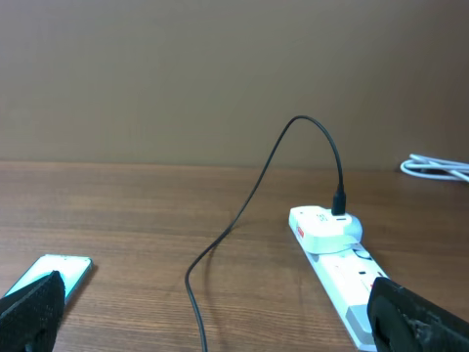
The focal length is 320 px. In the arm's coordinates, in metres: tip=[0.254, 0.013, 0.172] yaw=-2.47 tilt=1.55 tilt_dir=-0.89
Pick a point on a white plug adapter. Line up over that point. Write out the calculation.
White plug adapter: at (327, 233)
Where the gripper would land: below the image
Gap right in the image: about 0.119 m
Gap up in the image: about 0.214 m
Image right, in the arm's axes = (cos(yaw), sin(yaw)) = (cos(-2.47), sin(-2.47)) = (-0.783, -0.622)
Image up, in the arm's axes = (-sin(yaw), cos(yaw)) = (0.622, -0.783)
Move = gap right * image right + gap up * image up = 0.119 * (-0.783, -0.622) + 0.214 * (0.622, -0.783) = (0.040, -0.242) m
Goal = tip + move = (0.254, 0.013) + (0.040, -0.242) = (0.294, -0.229) m
Length of the move = sqrt(0.040^2 + (-0.242)^2) = 0.245 m
Lined up before the move (within 0.02 m)? 0.245 >= 0.02, so no
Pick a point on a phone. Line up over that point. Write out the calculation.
Phone: at (73, 267)
Where the gripper would land: below the image
Gap right in the image: about -0.165 m
Gap up in the image: about 0.208 m
Image right, in the arm's axes = (cos(yaw), sin(yaw)) = (cos(-2.47), sin(-2.47)) = (-0.783, -0.622)
Image up, in the arm's axes = (-sin(yaw), cos(yaw)) = (0.622, -0.783)
Move = gap right * image right + gap up * image up = -0.165 * (-0.783, -0.622) + 0.208 * (0.622, -0.783) = (0.259, -0.060) m
Goal = tip + move = (0.254, 0.013) + (0.259, -0.060) = (0.513, -0.047) m
Length of the move = sqrt(0.259^2 + (-0.060)^2) = 0.266 m
Lined up before the move (within 0.02 m)? 0.266 >= 0.02, so no
